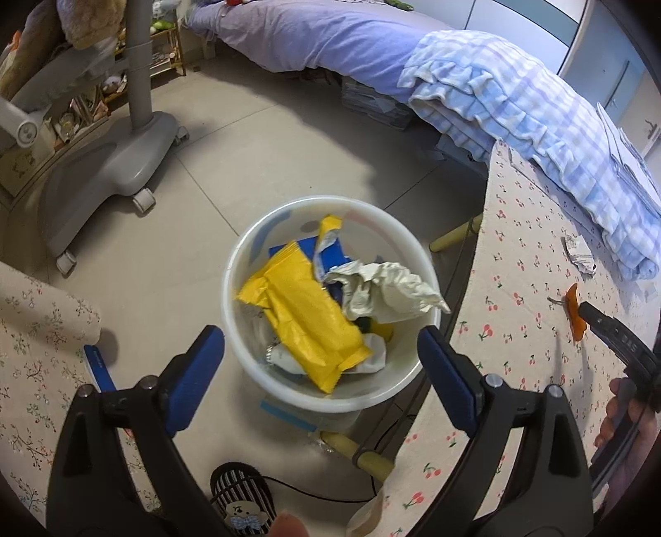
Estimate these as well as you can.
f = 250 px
- lens-to-bin @ (x=256, y=231) distance (centimeters): 21
- the surface at (x=429, y=442) vs the surface at (x=159, y=86) farther: surface at (x=159, y=86)
- estimated depth of the surface at (x=266, y=91) (centimeters): 87
- nearer to lens (the surface at (x=477, y=141) / the surface at (x=275, y=128)): surface at (x=477, y=141)
- the surface at (x=150, y=415) camera distance (centimeters): 5
- the surface at (x=400, y=114) camera distance (centimeters): 76
- distance from the surface at (x=266, y=91) to the bin @ (x=256, y=231) (centimeters): 96
